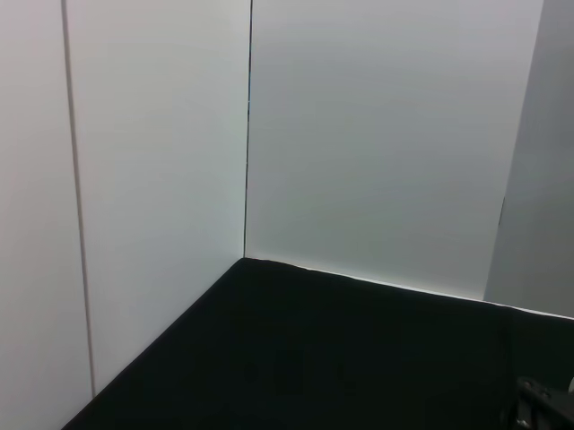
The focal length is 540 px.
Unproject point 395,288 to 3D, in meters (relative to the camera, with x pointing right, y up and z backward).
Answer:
(0.181, -0.113, -0.863)

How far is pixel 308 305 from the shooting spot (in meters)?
0.80

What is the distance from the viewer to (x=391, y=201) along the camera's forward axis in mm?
835

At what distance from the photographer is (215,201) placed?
793mm

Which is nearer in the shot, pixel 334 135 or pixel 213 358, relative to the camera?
pixel 213 358

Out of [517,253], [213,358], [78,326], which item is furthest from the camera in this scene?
[517,253]

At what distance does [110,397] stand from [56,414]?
0.07 m

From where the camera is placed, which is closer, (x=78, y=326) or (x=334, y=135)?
(x=78, y=326)

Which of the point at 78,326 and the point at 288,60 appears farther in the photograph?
the point at 288,60

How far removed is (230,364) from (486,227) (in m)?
0.43

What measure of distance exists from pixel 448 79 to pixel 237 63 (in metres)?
0.30

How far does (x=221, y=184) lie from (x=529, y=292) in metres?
0.49

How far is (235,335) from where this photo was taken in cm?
71.0

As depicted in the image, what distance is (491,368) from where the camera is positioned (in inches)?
26.80

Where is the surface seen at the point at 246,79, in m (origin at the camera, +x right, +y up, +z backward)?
(-0.053, 0.211, -0.834)

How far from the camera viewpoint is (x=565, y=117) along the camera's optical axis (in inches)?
29.22

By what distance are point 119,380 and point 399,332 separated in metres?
0.37

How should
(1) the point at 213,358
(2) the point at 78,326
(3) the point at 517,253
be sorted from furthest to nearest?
(3) the point at 517,253 → (1) the point at 213,358 → (2) the point at 78,326

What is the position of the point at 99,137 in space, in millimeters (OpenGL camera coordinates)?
(-173, 76, -524)

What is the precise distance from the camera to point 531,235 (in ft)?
2.61

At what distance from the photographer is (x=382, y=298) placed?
2.729 feet

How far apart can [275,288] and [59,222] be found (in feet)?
1.34

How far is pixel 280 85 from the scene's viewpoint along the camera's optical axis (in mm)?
827
